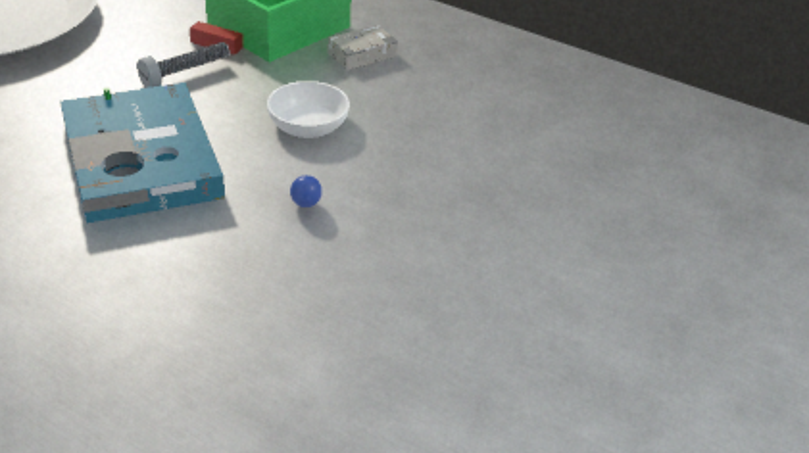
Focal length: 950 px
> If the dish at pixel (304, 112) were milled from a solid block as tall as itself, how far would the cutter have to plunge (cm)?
2cm
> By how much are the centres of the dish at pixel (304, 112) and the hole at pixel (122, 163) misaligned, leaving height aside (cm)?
18cm
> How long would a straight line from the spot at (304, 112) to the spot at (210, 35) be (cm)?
16cm
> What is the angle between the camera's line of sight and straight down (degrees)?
51 deg
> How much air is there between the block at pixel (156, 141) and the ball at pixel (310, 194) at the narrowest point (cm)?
5cm
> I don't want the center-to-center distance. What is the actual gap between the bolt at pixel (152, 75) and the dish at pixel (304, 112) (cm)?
9cm
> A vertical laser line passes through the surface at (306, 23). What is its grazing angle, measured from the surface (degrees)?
0 deg
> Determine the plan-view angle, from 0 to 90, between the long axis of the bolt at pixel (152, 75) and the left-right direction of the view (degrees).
38 deg
